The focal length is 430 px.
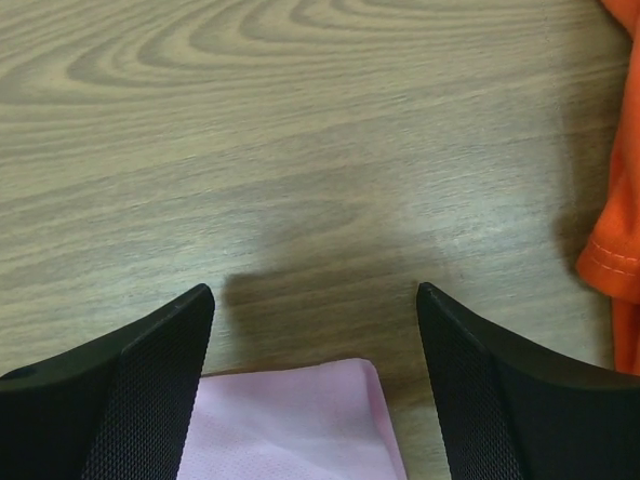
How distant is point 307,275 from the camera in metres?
0.16

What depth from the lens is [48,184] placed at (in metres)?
0.17

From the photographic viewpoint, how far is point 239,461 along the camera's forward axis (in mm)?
161

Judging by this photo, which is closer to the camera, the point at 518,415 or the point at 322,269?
the point at 518,415

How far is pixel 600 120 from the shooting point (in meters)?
0.14

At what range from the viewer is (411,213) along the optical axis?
6.00 inches

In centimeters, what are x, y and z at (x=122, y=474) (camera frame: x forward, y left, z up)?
(8.7, 4.0, -4.8)

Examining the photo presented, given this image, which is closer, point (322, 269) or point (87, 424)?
point (87, 424)

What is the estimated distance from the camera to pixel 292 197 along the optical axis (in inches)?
6.18

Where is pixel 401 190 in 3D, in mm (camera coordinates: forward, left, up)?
(153, -29, 18)

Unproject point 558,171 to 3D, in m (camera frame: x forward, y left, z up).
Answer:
(0.146, -0.084, 0.024)

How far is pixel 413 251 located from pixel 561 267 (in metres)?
0.05

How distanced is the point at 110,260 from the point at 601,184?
0.599 feet

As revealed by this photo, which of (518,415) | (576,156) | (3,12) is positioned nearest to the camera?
(518,415)

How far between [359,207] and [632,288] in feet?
0.30

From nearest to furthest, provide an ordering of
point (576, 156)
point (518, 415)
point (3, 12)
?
point (518, 415), point (576, 156), point (3, 12)

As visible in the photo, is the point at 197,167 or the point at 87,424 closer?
the point at 87,424

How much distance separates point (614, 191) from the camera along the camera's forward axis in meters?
0.13

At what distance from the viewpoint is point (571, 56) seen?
145 millimetres

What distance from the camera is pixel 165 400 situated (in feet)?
0.36

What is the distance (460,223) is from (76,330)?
15.2 centimetres

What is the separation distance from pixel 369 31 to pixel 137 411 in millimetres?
140

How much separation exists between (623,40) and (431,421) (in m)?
0.15
